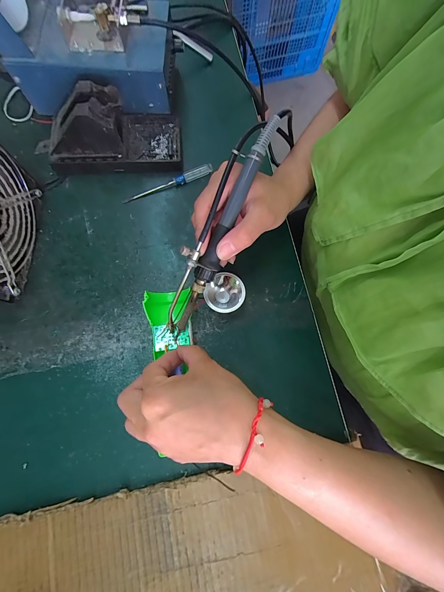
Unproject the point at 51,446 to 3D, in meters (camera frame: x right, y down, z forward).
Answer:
(-0.176, 0.155, 0.269)

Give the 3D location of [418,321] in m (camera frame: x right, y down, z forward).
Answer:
(0.126, 0.016, 0.167)

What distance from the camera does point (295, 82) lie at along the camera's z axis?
4.258 feet

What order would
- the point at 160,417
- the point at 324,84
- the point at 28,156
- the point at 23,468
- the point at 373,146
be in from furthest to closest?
the point at 324,84 → the point at 28,156 → the point at 23,468 → the point at 373,146 → the point at 160,417

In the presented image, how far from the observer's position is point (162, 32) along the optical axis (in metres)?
0.311

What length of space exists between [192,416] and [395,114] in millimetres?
263

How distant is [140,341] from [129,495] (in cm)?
14.7

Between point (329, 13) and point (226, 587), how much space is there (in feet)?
5.892

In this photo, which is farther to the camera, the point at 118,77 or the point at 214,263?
the point at 118,77

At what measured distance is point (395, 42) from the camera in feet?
0.612

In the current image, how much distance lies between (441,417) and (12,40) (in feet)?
1.727

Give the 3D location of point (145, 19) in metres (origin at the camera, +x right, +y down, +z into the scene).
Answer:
(-0.090, -0.328, 0.309)

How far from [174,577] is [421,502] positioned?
0.221m

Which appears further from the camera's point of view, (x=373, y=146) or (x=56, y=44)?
(x=56, y=44)

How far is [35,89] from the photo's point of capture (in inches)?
12.92

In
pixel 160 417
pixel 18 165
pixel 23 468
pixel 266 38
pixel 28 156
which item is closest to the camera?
pixel 160 417

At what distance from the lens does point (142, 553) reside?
240mm

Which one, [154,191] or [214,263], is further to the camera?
[154,191]

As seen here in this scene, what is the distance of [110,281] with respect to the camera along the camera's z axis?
0.311 metres

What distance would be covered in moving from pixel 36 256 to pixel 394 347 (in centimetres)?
38.1

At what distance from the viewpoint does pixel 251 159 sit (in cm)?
21.9

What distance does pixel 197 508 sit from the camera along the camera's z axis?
24.9 cm

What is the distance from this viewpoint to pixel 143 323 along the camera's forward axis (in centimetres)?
29.9
